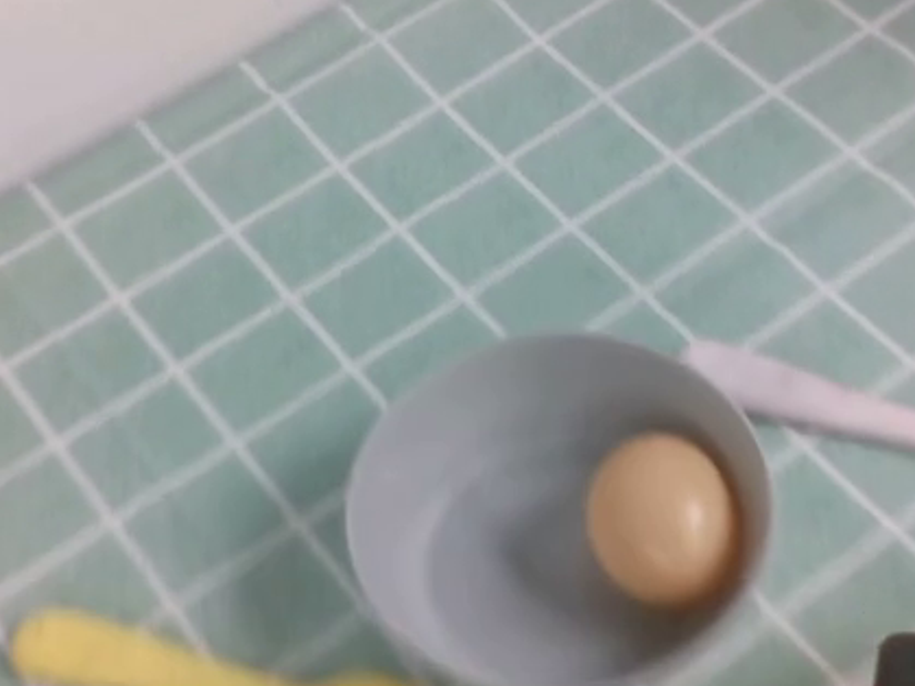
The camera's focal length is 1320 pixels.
Quick check: width of the egg at x=662, y=514? Use a full sentence.
Answer: The width across the egg at x=662, y=514 works out to 4.5 cm.
Find the depth of the egg at x=662, y=514. Use a full sentence.
Answer: By my estimate, the egg at x=662, y=514 is 39.2 cm from the camera.
